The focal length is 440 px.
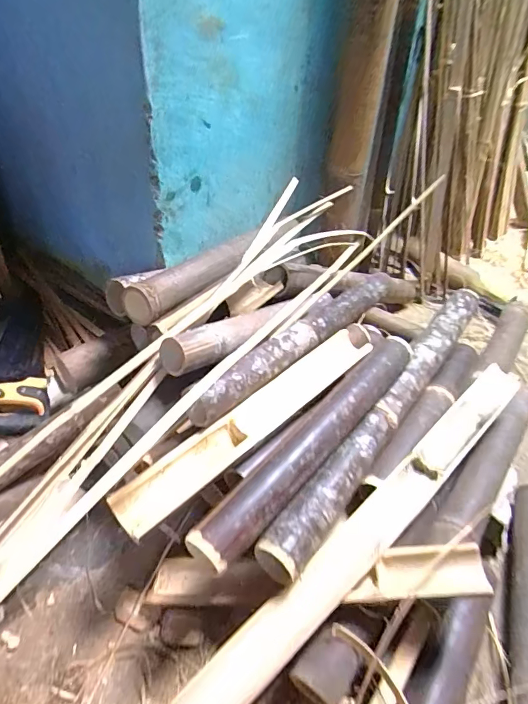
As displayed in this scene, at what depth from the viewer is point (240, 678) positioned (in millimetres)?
488

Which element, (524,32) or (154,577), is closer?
(154,577)

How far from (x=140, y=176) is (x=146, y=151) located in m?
0.06

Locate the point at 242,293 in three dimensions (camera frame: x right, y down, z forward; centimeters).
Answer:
(-3.9, -10.3, 78.8)

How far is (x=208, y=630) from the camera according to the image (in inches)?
23.88

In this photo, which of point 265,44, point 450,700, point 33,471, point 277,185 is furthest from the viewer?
point 277,185

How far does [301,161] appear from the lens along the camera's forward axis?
976 millimetres

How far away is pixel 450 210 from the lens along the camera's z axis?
1381 mm

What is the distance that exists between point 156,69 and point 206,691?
2.626 ft

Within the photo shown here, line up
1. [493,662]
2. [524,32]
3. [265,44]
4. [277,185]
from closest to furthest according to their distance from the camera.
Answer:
[493,662], [265,44], [277,185], [524,32]

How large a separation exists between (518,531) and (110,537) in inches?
25.57

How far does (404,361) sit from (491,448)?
0.639 feet

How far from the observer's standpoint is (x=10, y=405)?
28.33 inches

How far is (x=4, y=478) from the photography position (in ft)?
2.18

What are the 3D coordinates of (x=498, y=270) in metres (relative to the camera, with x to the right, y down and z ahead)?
(0.713, -0.246, 1.347)

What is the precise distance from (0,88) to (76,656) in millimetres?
1044

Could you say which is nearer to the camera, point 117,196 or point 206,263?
point 206,263

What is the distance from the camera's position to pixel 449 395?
777mm

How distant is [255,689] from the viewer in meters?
0.48

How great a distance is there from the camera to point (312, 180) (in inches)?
38.25

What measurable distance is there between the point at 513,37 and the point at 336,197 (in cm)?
95.7

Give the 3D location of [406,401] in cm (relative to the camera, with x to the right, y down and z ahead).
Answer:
(23.3, 8.1, 72.2)
